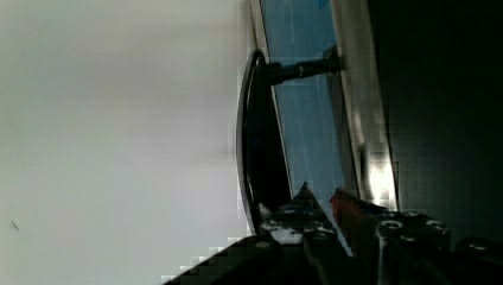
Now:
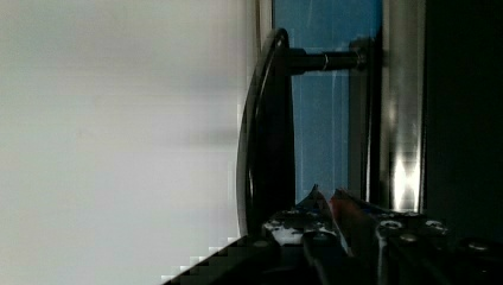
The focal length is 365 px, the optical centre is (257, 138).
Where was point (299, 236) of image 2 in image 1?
on the gripper
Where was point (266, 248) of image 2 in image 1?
on the gripper
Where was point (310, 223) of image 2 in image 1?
on the gripper
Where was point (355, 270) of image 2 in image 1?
on the gripper
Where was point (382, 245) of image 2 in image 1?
on the gripper
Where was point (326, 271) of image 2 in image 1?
on the gripper
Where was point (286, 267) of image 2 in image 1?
on the gripper
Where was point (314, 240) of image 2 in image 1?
on the gripper
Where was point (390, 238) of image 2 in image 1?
on the gripper
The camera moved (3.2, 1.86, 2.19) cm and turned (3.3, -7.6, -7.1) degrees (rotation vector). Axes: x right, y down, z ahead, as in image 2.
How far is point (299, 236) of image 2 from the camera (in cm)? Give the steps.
Same point in image 1: it moves with the camera, so can't triangulate
Estimated depth ≈ 11.3 cm
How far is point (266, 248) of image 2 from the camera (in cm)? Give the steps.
Same point in image 1: it moves with the camera, so can't triangulate
Estimated depth ≈ 10.7 cm
